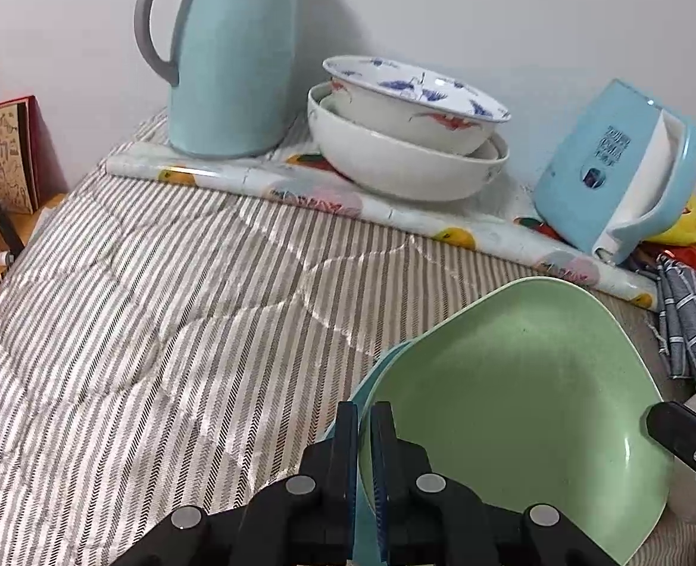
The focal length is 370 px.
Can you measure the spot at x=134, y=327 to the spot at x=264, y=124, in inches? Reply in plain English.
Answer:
~8.8 in
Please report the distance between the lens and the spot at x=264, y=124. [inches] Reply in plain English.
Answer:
Around 12.9 in.
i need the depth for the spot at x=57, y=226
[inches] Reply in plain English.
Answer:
It's roughly 9.6 in from the lens.
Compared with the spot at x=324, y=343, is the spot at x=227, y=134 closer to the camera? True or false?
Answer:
false
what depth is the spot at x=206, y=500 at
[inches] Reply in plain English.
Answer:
That's 6.0 in.
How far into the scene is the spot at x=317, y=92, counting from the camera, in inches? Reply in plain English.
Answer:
Depth: 12.1 in.
